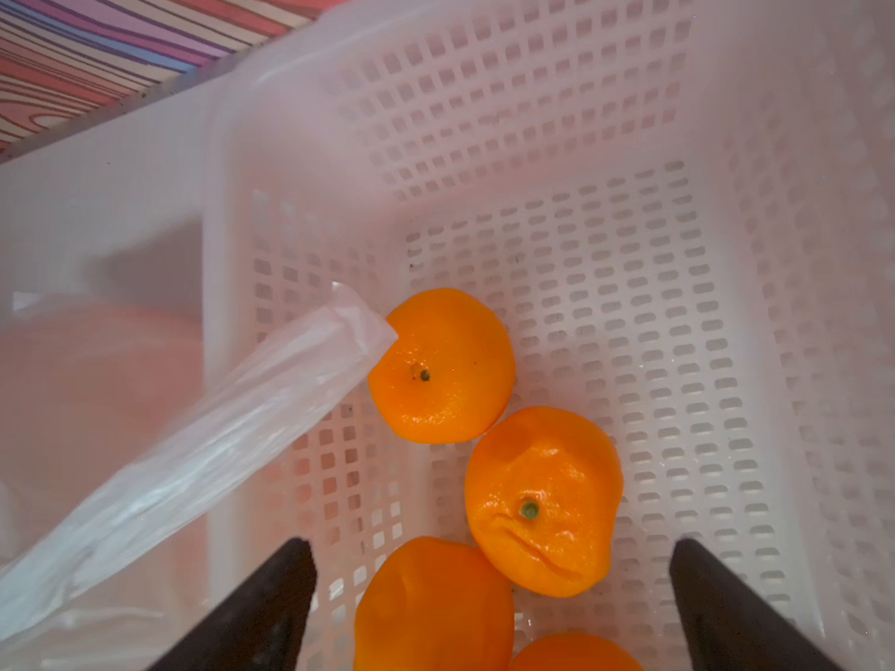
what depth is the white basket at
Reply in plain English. I'd estimate 20.9cm.
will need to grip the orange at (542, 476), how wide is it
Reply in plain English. Maybe 6.6cm.
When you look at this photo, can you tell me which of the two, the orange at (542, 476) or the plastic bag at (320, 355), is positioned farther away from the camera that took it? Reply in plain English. The orange is further away.
